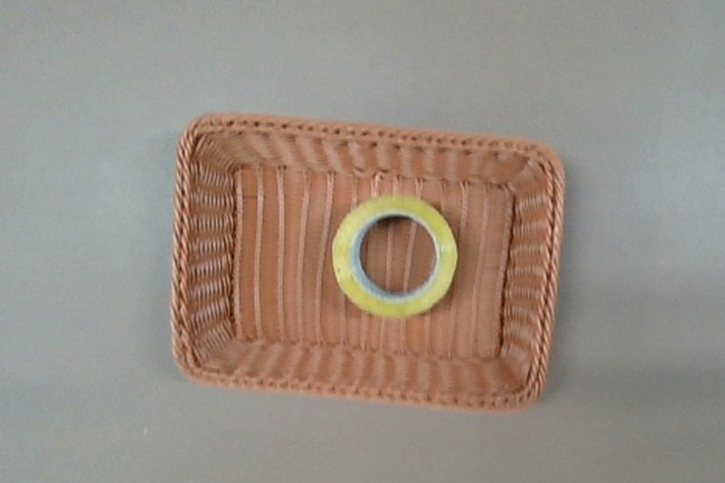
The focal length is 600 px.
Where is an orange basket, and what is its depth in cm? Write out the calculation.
Location: (267, 185)
Edges: (174, 244), (556, 279)
Size in the image = sqrt((556 - 174)**2 + (279 - 244)**2) = 384 px
Real size ~ 34.4 cm
Distance = focal length * real size / size in the image = 600 * 34.4 / 384 = 53.8 cm
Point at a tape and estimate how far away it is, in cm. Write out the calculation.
Location: (374, 300)
Edges: (333, 257), (457, 257)
Size in the image = 457 - 333 = 124 px
Real size ~ 11.3 cm
Distance = focal length * real size / size in the image = 600 * 11.3 / 124 = 54.7 cm
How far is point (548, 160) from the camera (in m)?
0.525
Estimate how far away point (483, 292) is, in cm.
59.9
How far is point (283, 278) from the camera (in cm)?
59.9
